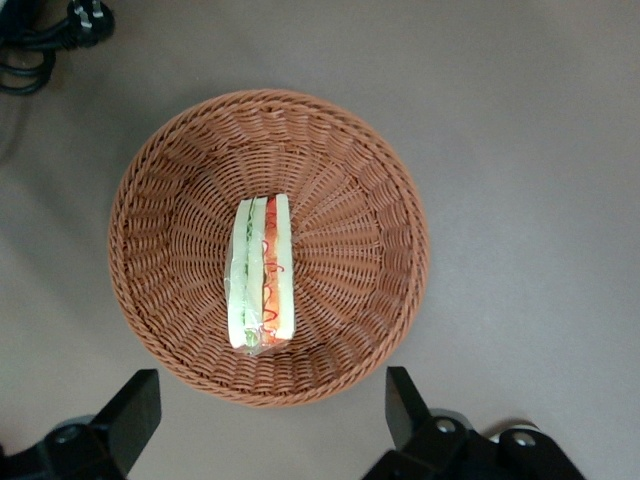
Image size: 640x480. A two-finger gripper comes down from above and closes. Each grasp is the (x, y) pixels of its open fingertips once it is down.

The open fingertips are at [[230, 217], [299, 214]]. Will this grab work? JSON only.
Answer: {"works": false, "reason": "off_balance"}

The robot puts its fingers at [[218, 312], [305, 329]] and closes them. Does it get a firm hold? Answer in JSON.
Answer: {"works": true}

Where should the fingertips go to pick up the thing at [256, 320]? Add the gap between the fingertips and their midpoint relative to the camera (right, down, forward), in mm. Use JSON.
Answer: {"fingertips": [[221, 314], [305, 297]], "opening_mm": 70, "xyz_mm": [-48, 49, 312]}

